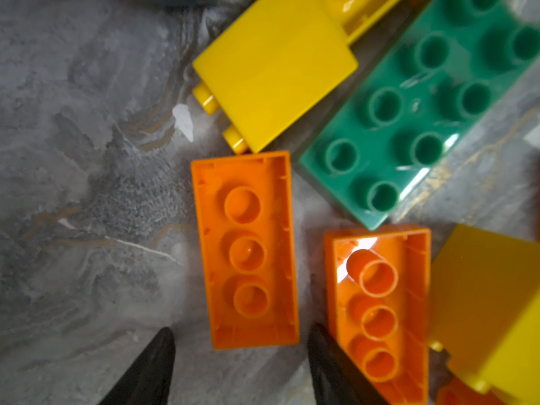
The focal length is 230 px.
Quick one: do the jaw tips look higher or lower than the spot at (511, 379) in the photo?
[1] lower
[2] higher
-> [2] higher
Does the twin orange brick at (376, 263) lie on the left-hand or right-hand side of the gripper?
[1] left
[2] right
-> [2] right
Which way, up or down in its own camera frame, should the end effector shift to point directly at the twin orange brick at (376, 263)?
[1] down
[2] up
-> [2] up
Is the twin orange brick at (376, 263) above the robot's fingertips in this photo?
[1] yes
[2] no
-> [1] yes
